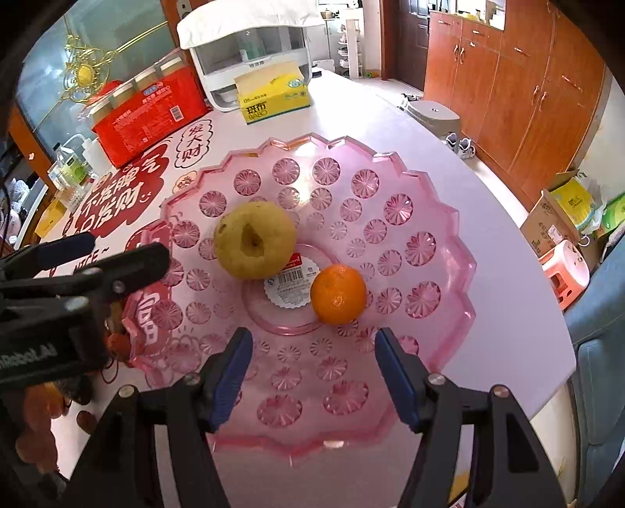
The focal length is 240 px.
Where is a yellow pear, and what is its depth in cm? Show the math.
Pixel: (254, 238)
Edges: (255, 202), (255, 279)
Span in pixels = 279 - 202 = 77 px
True span: about 6.3 cm
Distance from the camera = focal length * true span / span in pixels = 240 * 6.3 / 77 = 19.6 cm
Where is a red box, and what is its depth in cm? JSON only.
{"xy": [172, 103], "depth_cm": 39.1}
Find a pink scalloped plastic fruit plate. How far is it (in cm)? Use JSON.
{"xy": [313, 385], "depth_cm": 14.7}
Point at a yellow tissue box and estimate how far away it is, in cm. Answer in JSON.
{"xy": [272, 90], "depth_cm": 35.5}
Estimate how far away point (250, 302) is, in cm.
21.5
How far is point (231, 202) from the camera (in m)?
0.233
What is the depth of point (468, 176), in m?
0.266
